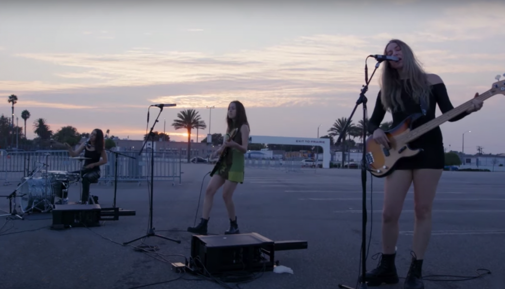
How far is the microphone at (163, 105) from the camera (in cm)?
703.9
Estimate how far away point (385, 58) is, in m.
4.125
